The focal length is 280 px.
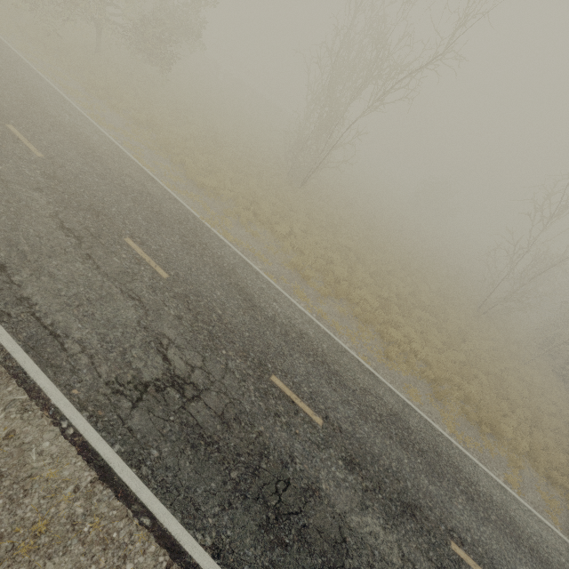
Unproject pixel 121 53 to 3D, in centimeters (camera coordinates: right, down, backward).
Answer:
(-1271, -1797, -2216)

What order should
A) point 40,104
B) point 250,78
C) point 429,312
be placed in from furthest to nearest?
point 250,78 > point 429,312 > point 40,104

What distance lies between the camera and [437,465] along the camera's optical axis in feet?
28.1

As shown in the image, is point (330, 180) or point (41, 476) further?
point (330, 180)

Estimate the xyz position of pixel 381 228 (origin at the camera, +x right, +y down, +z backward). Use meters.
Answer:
(8.90, -5.16, -26.02)

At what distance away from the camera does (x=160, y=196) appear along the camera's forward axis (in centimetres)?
1111

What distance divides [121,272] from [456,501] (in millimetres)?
11105

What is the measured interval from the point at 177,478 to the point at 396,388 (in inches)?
326

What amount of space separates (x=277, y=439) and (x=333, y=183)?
27.0 metres

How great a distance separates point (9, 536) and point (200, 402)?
3.13 meters

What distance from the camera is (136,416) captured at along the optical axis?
541 cm

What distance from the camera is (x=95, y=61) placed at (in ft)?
58.7

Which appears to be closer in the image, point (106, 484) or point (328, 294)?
point (106, 484)

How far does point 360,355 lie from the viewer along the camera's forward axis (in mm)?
10805

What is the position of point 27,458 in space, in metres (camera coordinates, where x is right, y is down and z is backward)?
(-4.00, 2.70, -4.42)

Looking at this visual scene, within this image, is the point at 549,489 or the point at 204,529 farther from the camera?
the point at 549,489

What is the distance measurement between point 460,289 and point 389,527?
2304 cm

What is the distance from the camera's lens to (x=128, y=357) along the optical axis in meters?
6.08

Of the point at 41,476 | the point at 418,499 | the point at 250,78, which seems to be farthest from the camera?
the point at 250,78

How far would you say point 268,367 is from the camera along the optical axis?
7.80m

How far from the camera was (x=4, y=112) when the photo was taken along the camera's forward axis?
961cm

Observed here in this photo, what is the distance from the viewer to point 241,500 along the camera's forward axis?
5.33m
